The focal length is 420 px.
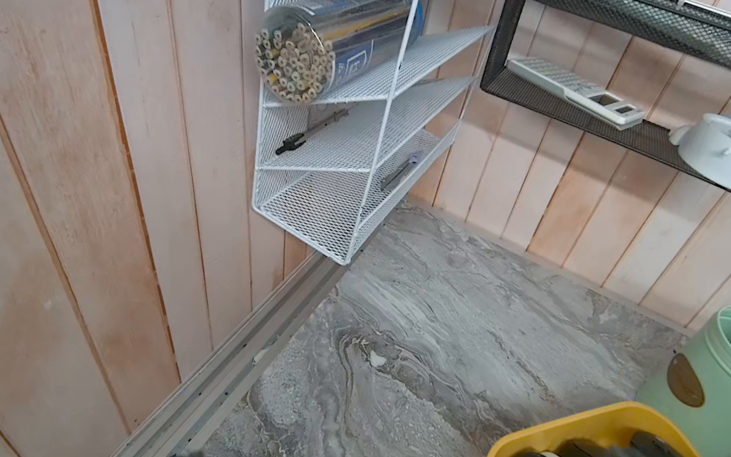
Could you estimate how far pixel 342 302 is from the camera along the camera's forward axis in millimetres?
556

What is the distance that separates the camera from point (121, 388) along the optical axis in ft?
1.47

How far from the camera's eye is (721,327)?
420 millimetres

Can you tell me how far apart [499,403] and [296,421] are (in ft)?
0.77

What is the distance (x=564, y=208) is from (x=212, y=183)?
20.42 inches

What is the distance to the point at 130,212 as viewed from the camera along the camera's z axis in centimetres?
36.6

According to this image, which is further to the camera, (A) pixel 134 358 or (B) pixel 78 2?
(A) pixel 134 358

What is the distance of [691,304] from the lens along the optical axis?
0.60m

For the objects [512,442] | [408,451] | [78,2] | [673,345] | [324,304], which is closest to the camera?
[78,2]

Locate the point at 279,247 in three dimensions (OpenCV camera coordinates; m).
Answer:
(-0.123, 0.026, 0.631)

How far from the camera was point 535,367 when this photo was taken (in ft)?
1.75

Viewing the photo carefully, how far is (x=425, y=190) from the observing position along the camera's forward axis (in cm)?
74.9

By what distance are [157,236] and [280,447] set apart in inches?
8.72

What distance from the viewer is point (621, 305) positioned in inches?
25.34

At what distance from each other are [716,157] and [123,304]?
59.0cm

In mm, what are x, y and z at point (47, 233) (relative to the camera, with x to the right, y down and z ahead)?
(-215, 3, 308)

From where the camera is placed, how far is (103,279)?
0.37 metres

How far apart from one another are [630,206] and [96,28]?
66.1 centimetres

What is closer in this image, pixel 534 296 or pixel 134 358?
pixel 134 358

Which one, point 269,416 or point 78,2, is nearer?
point 78,2

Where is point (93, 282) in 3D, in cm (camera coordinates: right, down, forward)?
(-21.6, 4.1, 35.9)

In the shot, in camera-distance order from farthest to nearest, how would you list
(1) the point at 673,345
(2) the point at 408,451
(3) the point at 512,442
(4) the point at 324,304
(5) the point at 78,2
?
(1) the point at 673,345, (4) the point at 324,304, (2) the point at 408,451, (3) the point at 512,442, (5) the point at 78,2

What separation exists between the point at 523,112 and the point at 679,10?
0.24 metres
